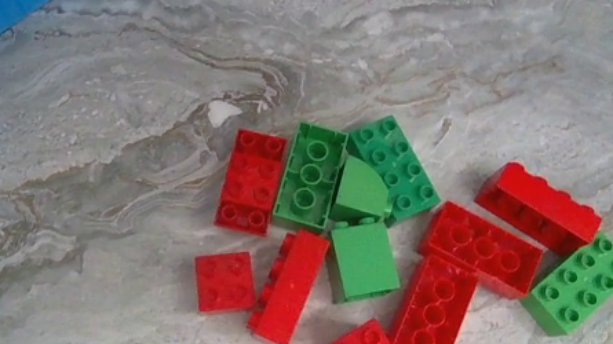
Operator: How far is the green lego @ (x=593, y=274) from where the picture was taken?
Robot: Approximately 31.9cm
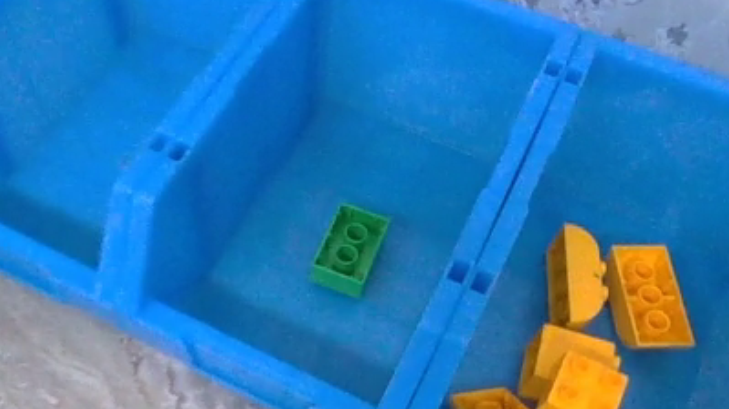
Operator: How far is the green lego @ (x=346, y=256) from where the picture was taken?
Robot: Approximately 42.1cm
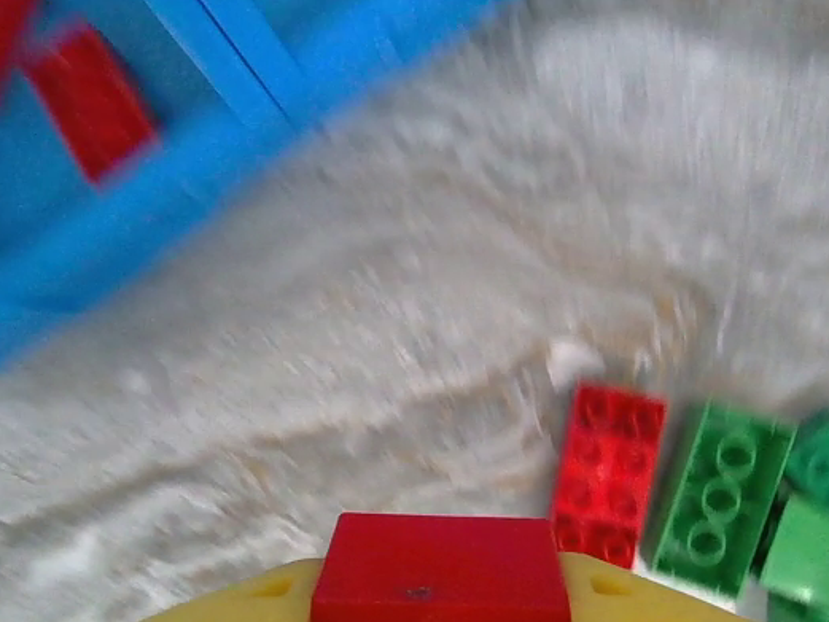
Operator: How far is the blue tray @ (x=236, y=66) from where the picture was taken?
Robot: Approximately 18.5cm
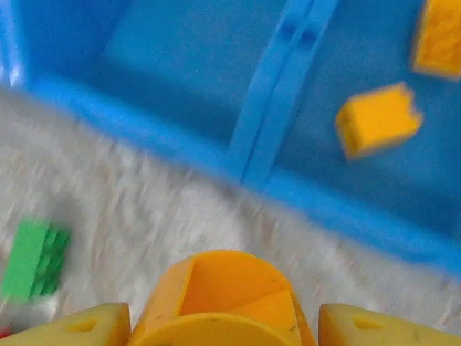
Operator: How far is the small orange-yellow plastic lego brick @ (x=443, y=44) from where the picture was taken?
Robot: Approximately 29.5cm
